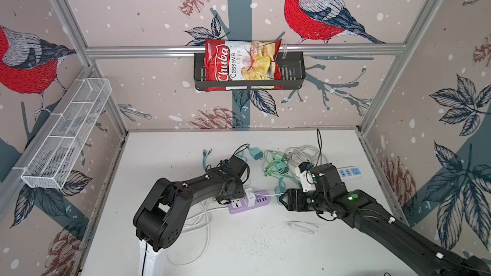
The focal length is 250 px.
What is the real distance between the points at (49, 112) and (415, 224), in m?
1.328
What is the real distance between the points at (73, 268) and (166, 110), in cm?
73.6
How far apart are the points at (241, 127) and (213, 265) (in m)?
0.681
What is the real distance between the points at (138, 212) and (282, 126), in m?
0.900
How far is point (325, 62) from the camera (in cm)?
103.7
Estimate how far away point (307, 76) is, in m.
1.089
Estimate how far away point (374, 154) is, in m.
1.208
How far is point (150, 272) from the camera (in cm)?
58.3
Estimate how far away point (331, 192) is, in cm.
63.4
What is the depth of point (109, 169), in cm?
116.3
